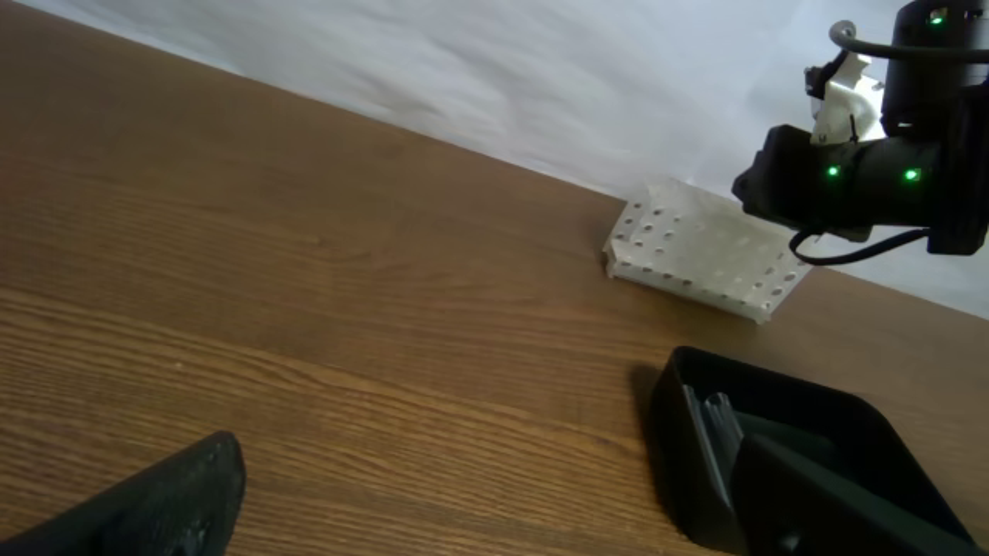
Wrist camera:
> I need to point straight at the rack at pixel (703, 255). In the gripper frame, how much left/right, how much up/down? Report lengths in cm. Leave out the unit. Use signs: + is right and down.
[+19.6, +11.5]
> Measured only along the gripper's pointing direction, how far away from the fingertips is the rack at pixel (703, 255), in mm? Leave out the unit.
366
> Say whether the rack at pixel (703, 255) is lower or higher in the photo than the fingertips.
higher
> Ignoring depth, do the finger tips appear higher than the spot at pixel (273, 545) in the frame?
yes
